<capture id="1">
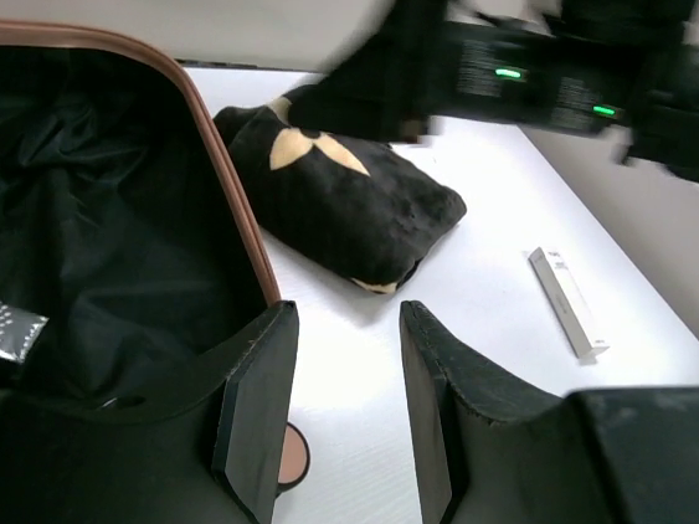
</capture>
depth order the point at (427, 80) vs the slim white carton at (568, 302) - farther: the slim white carton at (568, 302)
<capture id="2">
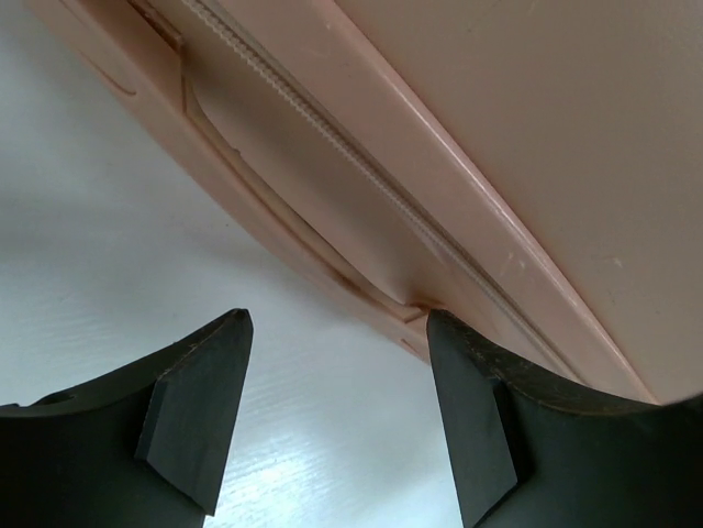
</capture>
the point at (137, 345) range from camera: 6.9 inches
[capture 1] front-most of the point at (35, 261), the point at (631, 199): the point at (35, 261)
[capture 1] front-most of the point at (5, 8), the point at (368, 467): the point at (368, 467)
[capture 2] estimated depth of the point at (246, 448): 7.8 inches
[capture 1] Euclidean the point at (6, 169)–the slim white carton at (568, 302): 25.7 inches
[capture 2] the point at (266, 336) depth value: 8.4 inches
